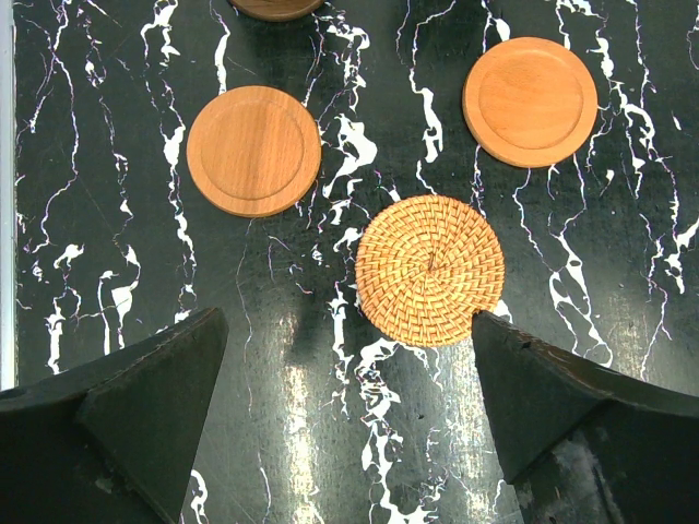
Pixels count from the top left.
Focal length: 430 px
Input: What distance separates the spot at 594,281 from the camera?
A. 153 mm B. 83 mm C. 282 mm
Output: C
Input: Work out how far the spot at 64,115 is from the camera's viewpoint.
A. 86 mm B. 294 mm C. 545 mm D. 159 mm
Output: B
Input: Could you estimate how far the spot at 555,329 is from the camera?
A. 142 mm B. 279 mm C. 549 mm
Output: B
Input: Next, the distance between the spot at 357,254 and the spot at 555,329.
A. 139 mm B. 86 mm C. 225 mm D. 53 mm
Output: A
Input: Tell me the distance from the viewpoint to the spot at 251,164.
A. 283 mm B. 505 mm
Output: A
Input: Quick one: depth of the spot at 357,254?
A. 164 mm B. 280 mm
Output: B
